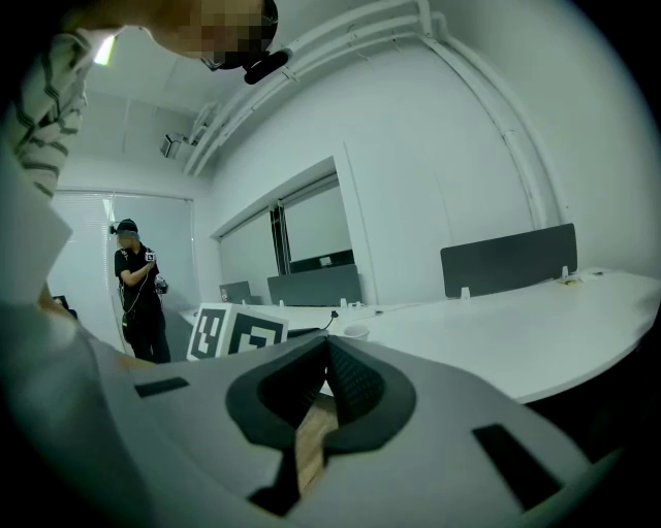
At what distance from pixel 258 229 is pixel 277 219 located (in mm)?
278

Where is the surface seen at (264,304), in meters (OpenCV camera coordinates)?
(-0.699, 0.466, 1.595)

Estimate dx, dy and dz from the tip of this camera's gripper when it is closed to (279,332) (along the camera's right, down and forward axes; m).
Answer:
(-0.045, 0.020, 0.044)

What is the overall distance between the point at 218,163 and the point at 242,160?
83.6 cm

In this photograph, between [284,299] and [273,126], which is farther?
[273,126]

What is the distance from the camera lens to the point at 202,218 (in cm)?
190.8

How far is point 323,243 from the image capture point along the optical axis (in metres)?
1.26

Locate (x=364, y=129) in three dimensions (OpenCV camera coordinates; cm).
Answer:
(23.0, -88.4, 84.9)

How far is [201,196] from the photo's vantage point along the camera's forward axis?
1896mm

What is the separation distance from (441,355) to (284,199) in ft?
5.09

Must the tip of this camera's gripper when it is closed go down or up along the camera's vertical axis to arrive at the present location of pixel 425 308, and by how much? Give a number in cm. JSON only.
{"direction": "down", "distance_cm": 15.8}

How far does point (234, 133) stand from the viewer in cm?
166.5

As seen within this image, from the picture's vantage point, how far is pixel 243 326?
0.12 metres

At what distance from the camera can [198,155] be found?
1.49m

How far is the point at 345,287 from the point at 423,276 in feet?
1.43

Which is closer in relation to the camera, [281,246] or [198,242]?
[281,246]

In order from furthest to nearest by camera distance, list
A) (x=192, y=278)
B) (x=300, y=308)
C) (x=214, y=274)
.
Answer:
1. (x=214, y=274)
2. (x=192, y=278)
3. (x=300, y=308)

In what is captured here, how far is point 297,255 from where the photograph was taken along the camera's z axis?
1.40 meters

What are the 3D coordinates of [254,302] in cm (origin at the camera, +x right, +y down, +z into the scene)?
(-86.5, 47.4, 168.1)

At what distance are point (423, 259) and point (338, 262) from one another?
0.62m

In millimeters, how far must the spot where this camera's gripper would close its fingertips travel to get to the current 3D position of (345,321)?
618

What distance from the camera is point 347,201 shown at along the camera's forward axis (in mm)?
924

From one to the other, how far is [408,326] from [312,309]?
618mm

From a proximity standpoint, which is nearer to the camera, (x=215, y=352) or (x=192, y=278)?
(x=215, y=352)

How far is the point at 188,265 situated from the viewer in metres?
1.70

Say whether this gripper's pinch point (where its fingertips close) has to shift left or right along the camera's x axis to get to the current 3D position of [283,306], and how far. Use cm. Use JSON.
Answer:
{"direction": "left", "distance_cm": 35.3}

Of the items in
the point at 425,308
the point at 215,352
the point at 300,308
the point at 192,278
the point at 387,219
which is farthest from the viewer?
the point at 192,278
